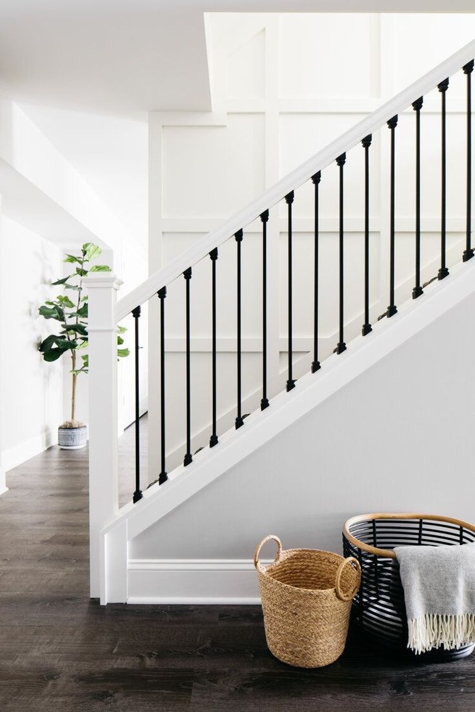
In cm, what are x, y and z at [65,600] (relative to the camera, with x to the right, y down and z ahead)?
(-67, 96, 203)

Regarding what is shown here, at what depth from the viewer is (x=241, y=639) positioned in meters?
1.77

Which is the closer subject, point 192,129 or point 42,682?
point 42,682

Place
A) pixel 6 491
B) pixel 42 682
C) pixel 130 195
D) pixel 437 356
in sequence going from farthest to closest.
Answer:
pixel 130 195 > pixel 6 491 > pixel 437 356 > pixel 42 682

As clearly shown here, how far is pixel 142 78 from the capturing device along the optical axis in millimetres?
2680

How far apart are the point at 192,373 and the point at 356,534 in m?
1.48

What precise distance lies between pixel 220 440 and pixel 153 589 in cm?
63

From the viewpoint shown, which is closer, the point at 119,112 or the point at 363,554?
the point at 363,554

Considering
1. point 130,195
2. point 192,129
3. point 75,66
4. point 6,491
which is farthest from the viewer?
point 130,195

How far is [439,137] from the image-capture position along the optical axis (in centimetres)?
305

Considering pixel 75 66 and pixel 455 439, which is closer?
pixel 455 439

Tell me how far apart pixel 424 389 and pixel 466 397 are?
0.54ft

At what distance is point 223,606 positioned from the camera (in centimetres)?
199

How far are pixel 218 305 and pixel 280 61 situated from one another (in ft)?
4.86

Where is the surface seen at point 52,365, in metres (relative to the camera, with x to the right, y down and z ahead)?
(-1.92, 0.10, 5.40)

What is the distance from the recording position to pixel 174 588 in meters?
2.02

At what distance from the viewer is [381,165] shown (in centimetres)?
305

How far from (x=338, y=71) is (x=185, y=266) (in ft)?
6.16

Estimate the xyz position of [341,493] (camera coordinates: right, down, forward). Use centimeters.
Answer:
(40, 53, 201)

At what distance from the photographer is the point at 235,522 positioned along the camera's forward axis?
2020mm

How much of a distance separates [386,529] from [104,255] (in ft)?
15.2

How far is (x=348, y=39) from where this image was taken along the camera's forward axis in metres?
3.05

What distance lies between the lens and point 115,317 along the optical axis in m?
2.02
